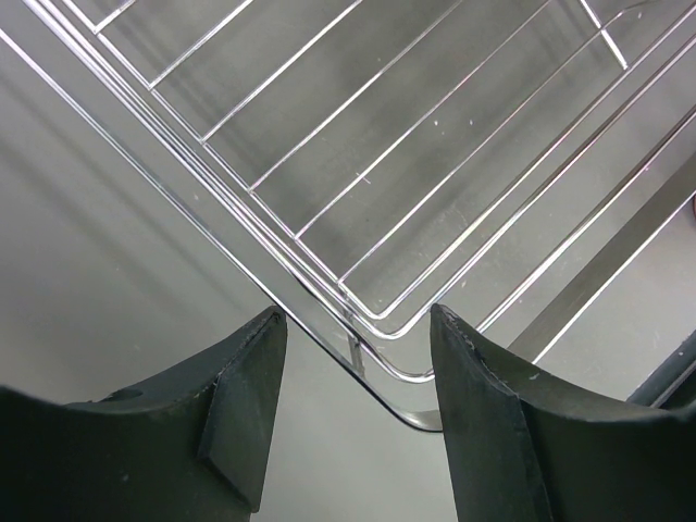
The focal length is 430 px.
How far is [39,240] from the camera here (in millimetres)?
197

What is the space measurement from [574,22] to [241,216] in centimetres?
22.2

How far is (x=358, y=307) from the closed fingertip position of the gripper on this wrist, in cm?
8.5

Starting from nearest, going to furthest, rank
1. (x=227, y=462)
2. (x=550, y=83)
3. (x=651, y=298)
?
(x=227, y=462) < (x=550, y=83) < (x=651, y=298)

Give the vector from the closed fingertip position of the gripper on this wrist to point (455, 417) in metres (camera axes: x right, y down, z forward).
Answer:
(0.025, 0.021, -0.040)

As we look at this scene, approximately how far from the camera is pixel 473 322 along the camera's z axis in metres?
0.252

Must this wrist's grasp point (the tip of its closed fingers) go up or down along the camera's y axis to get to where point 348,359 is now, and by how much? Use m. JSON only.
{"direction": "down", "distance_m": 0.035}

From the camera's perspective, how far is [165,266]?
0.692 feet

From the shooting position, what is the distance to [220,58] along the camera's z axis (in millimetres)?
206

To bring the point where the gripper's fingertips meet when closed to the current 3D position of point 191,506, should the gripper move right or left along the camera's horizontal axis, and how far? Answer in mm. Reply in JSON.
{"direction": "left", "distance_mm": 29}

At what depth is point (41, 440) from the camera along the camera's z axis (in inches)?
1.61

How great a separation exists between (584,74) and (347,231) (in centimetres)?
17.1

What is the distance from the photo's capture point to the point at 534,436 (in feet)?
0.196

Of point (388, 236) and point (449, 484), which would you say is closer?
point (388, 236)

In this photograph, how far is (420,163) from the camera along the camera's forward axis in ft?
0.768

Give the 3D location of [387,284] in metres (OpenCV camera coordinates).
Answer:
(0.019, 0.013, 0.237)

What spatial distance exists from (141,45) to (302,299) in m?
0.145

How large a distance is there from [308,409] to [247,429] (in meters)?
0.142

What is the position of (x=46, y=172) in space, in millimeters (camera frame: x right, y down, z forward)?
(-143, -41, 195)

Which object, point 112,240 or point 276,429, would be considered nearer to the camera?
point 112,240

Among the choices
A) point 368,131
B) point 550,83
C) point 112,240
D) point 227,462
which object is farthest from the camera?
point 550,83

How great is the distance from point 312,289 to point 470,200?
0.338 feet

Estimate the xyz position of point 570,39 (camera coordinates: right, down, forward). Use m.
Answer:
(0.127, -0.130, 0.246)

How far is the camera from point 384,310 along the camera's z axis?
23.7 cm

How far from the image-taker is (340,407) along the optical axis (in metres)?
0.239

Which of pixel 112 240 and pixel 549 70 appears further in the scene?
pixel 549 70

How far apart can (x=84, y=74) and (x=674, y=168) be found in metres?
0.342
